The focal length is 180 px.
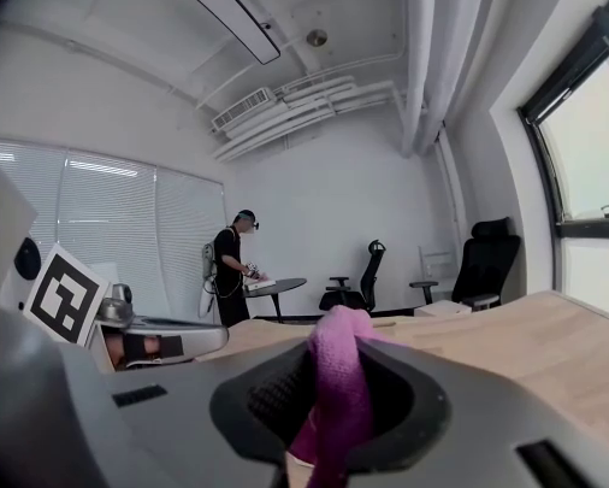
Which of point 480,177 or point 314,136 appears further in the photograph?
point 314,136

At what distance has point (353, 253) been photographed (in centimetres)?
218.8

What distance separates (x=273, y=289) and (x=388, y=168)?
1.917 metres

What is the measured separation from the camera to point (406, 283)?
190.4 cm

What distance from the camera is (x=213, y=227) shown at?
2593mm

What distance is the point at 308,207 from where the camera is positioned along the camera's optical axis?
244.6 cm

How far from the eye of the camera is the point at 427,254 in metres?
1.763

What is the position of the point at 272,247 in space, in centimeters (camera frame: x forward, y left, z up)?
(269.9, 47.3, -5.3)

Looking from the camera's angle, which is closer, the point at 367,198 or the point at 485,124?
the point at 485,124

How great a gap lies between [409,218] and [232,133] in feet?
8.497

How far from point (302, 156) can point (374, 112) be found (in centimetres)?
117.5

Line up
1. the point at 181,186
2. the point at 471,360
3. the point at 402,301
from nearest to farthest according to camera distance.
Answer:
the point at 471,360, the point at 402,301, the point at 181,186

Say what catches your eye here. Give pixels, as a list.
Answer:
- cloth (333,415)
- person (231,266)

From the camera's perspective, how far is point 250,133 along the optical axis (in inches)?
88.34

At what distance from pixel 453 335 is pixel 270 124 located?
2672 millimetres

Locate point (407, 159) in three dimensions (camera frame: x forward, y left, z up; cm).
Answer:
(186.0, -121.5, 104.1)

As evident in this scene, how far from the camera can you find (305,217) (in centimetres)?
246.7

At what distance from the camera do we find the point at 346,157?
2.213 metres
